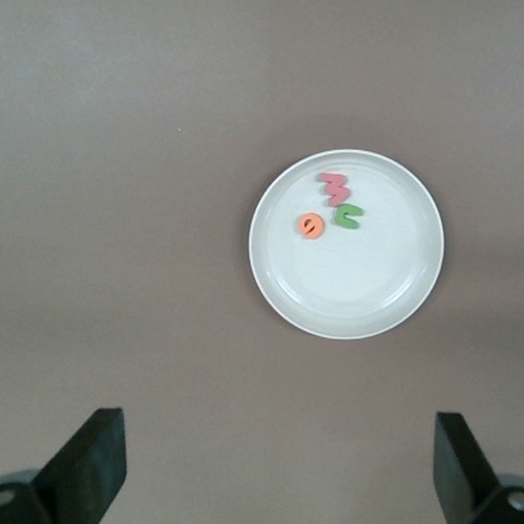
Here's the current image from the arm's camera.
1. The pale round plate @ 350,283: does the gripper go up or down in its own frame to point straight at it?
down
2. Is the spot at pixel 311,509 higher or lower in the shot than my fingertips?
lower
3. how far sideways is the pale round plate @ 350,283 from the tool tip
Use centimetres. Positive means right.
+4.8
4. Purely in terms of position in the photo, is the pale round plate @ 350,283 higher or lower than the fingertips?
higher
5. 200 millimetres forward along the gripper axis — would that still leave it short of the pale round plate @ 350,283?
yep
